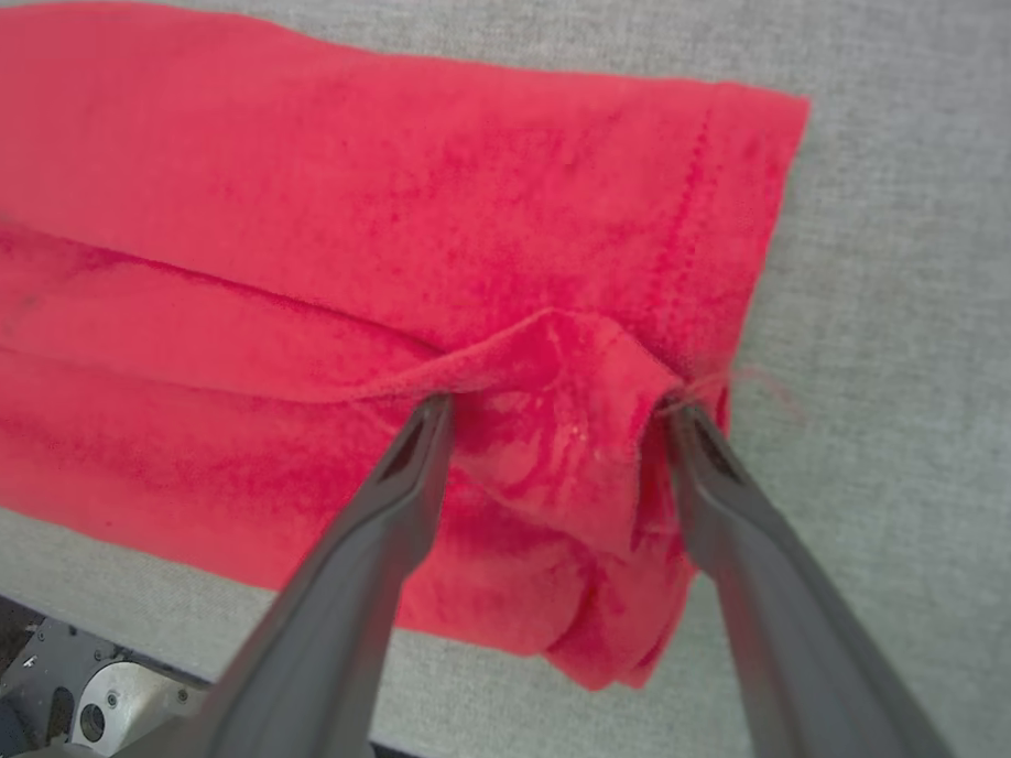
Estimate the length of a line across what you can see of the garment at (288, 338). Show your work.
Physical size ≈ 13.0 cm
Edge pixels: (255, 583), (329, 44)
Apparent size = sqrt((329 - 255)^2 + (583 - 44)^2) = 544 px
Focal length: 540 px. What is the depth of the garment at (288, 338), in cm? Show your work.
Depth = focal length * physical size / apparent size = 540 * 13.0 / 544 = 12.9 cm
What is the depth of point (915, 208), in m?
0.109
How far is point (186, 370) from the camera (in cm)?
12.2
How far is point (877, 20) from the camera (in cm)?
11.1
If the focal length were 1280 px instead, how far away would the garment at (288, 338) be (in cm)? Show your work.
Depth = focal length * physical size / apparent size = 1280 * 13.0 / 544 = 30.6 cm
